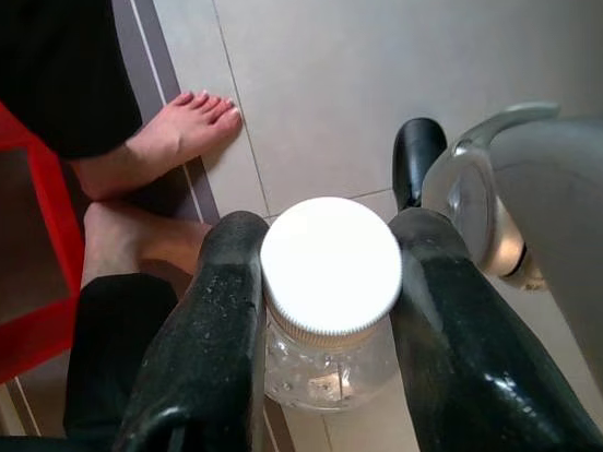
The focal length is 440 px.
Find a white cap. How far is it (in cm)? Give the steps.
Position in the image: (329, 253)
Edges: (321, 197), (343, 344)
Span in the image = sqrt((343 - 321)^2 + (344 - 197)^2) = 149 px
Physical span: about 2.8 cm
Depth = focal length * physical span / span in the image = 440 * 2.8 / 149 = 8.3 cm
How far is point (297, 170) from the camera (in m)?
0.64
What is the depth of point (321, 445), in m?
0.76
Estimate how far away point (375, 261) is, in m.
0.08
